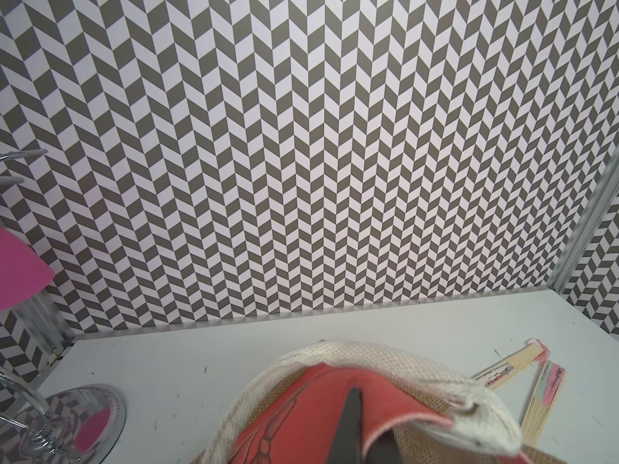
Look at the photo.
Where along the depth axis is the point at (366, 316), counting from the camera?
approximately 57.0 centimeters
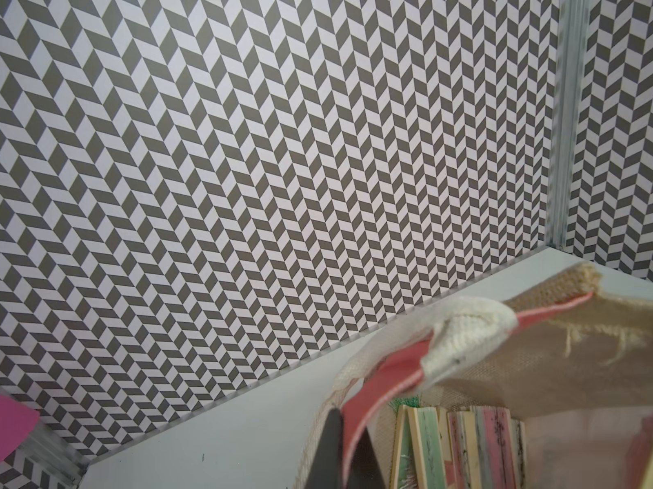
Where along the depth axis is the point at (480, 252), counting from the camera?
approximately 65.0 centimeters
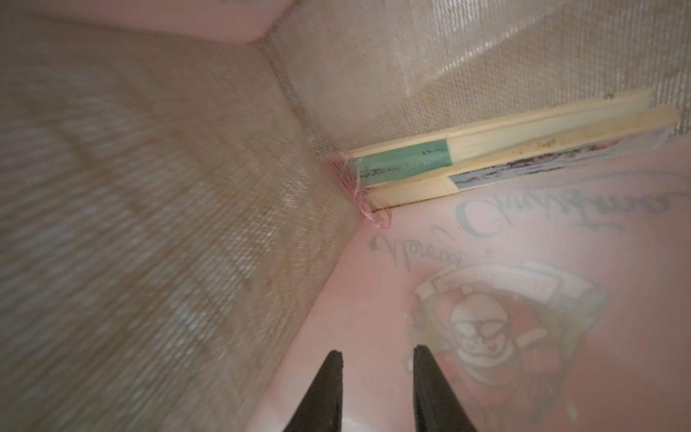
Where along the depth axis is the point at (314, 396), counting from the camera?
approximately 6.8 centimeters
